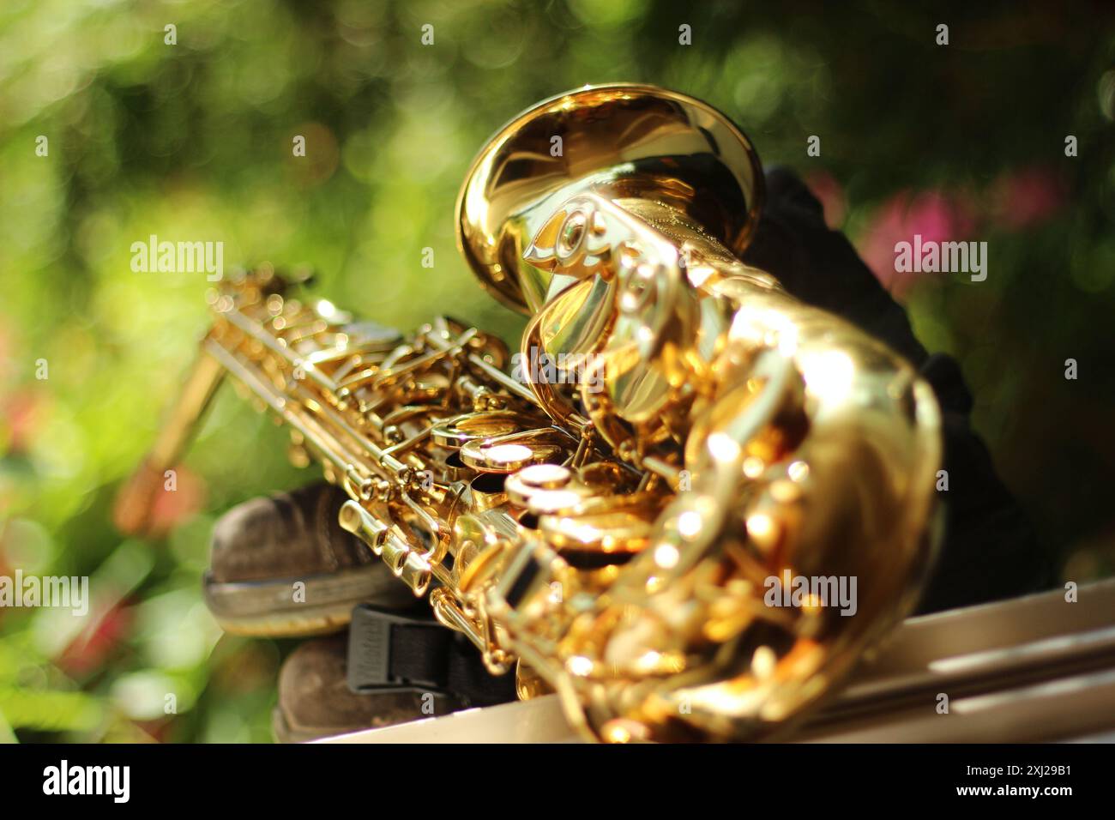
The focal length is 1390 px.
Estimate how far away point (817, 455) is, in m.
0.460
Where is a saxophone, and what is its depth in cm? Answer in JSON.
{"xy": [611, 431], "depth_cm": 54.9}
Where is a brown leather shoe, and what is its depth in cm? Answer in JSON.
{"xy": [293, 568], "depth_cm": 77.8}
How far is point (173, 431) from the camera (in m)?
1.058
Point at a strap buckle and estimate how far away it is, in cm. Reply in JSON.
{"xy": [380, 653], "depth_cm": 70.9}
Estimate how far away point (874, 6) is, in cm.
101.3
